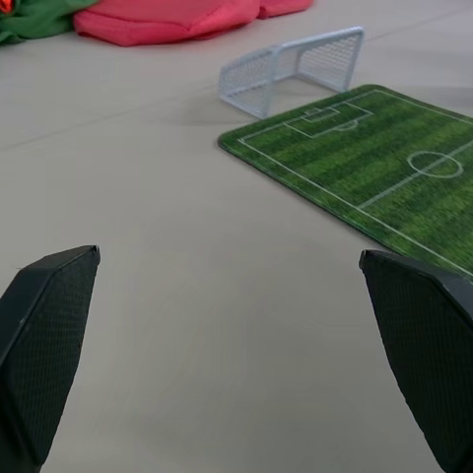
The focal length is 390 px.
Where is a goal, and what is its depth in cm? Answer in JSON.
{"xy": [293, 69], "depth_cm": 39.3}
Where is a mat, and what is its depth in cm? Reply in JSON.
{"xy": [400, 178], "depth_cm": 24.2}
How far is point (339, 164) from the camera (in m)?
0.256
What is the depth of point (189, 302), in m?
0.170
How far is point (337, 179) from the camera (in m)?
0.241
